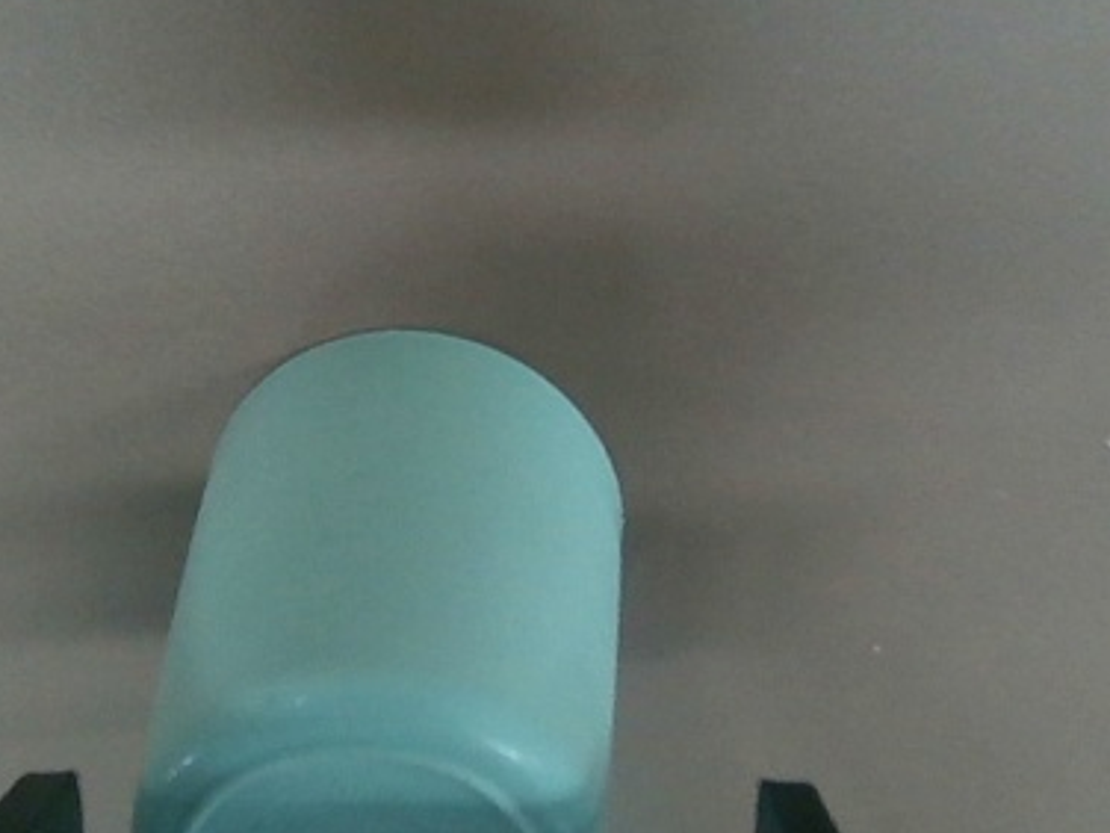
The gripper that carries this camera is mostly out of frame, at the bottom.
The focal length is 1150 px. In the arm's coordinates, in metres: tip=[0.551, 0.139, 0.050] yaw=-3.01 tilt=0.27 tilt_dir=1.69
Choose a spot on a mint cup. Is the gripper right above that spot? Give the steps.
Mint cup: pixel (394, 654)
Where the gripper would land: (431, 807)
Offset right in the image ≈ -0.002 m
Offset up in the image ≈ 0.041 m
Image right, in the arm's axes = (cos(yaw), sin(yaw)) = (cos(-3.01), sin(-3.01)) = (-0.991, -0.131)
Image up, in the arm's axes = (-sin(yaw), cos(yaw)) = (0.131, -0.991)
Move = offset right × image right + offset up × image up = -0.002 × (-0.991, -0.131) + 0.041 × (0.131, -0.991) = (0.007, -0.040) m
New position = tip + move = (0.551, 0.139) + (0.007, -0.040) = (0.558, 0.099) m
Length of the move = √(0.007² + (-0.040)²) = 0.041 m
Lined up (within 0.02 m)? 0.041 ≥ 0.02, so no
